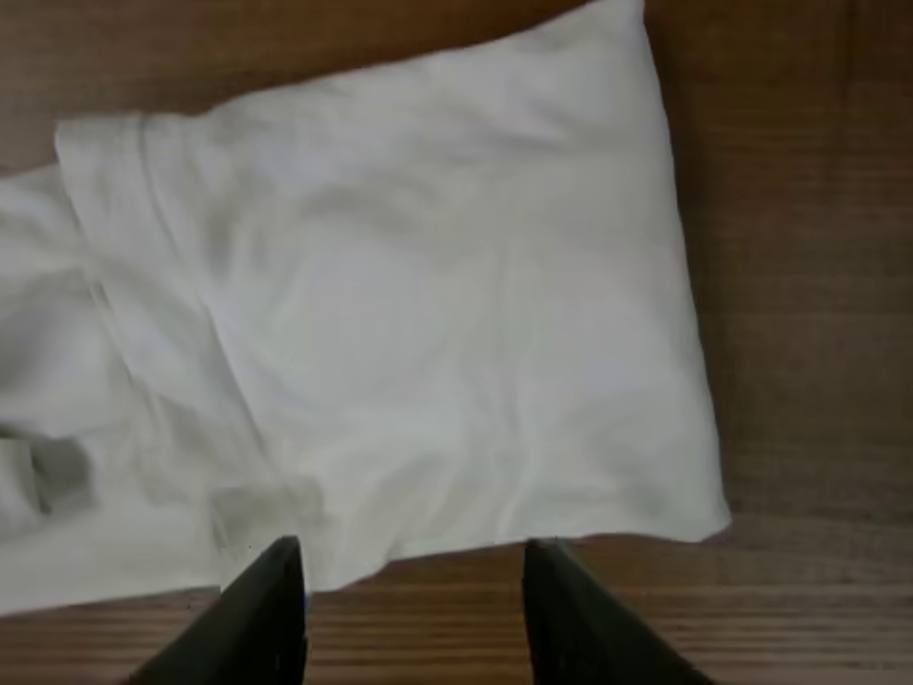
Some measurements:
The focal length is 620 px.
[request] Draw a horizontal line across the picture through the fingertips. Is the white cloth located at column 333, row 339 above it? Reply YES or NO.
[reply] YES
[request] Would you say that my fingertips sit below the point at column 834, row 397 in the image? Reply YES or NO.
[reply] YES
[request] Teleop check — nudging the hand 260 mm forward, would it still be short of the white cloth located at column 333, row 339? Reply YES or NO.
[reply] NO
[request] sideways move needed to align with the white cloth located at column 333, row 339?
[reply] left: 3.3 cm
